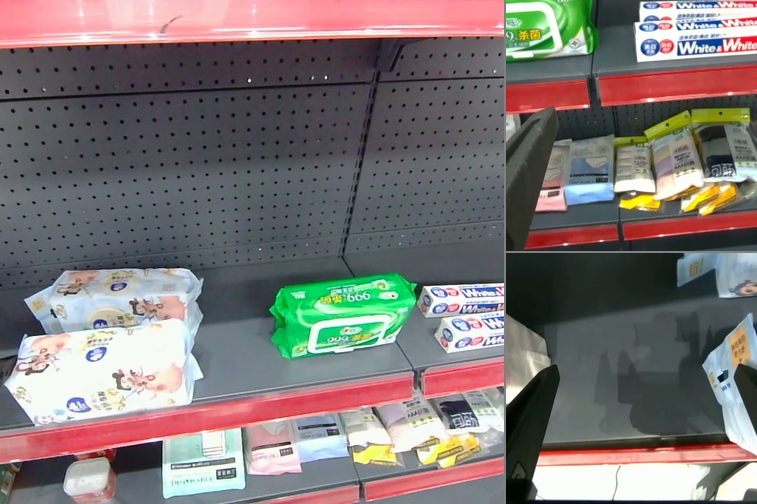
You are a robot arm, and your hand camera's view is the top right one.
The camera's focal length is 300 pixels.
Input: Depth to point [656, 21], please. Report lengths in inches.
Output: 16.5 in
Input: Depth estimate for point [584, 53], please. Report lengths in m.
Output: 0.446 m
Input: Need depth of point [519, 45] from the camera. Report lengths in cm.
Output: 42.1 cm
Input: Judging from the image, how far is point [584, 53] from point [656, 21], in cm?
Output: 11.3 cm
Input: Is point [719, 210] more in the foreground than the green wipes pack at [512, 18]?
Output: no
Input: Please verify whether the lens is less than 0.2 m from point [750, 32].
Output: no
